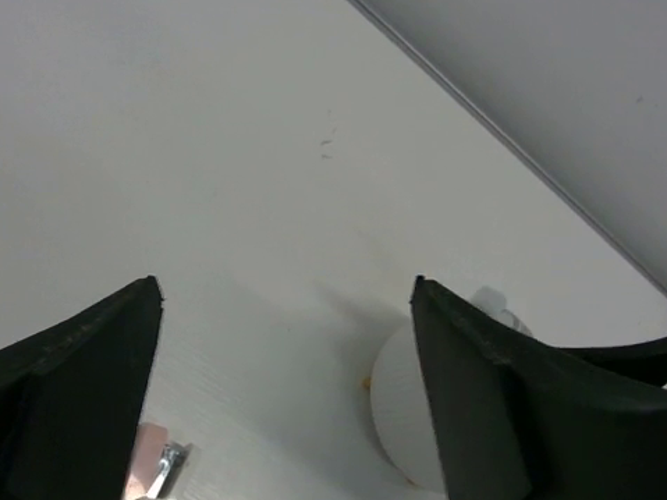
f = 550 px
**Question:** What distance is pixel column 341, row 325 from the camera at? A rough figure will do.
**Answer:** Approx. 48 cm

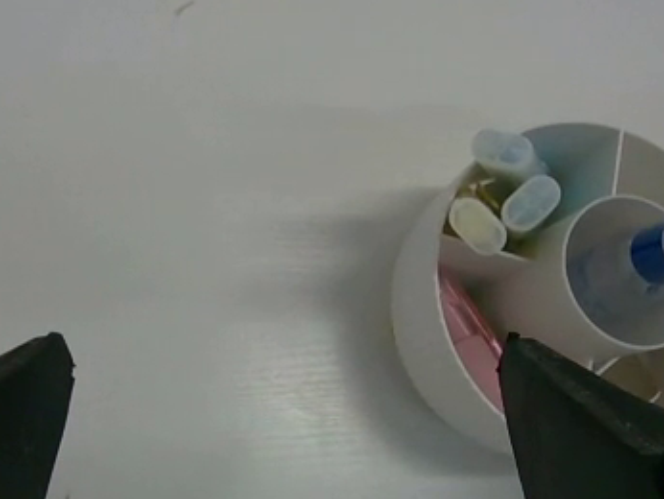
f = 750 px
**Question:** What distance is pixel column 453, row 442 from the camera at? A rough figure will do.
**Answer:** Approx. 38 cm

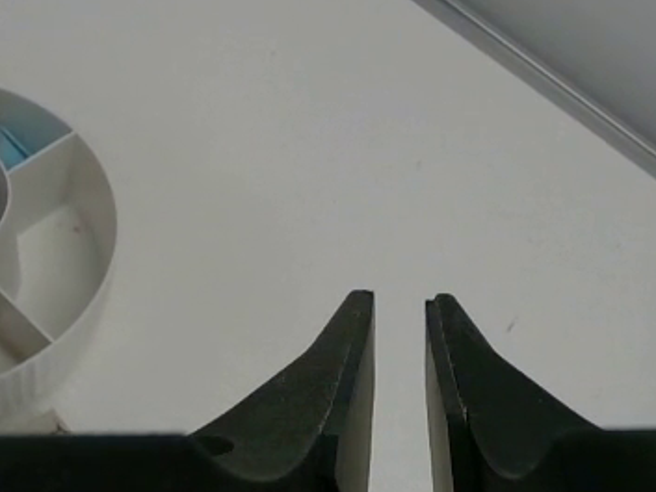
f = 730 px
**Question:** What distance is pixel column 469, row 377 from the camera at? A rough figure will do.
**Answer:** Approx. 10 cm

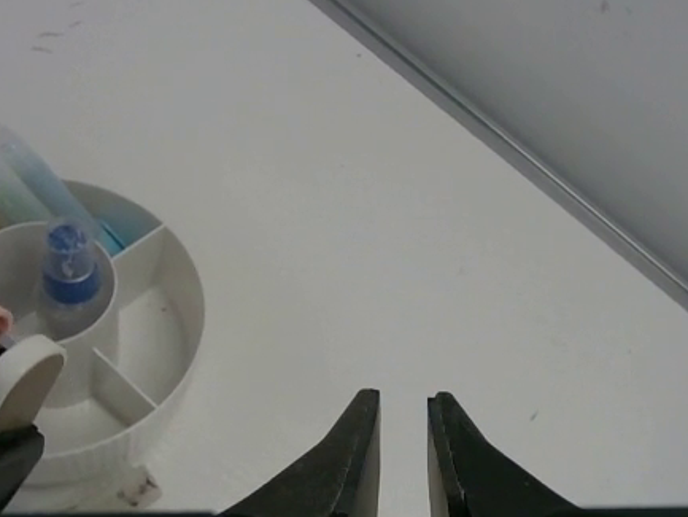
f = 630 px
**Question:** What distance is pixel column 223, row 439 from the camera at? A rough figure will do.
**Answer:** Approx. 40 cm

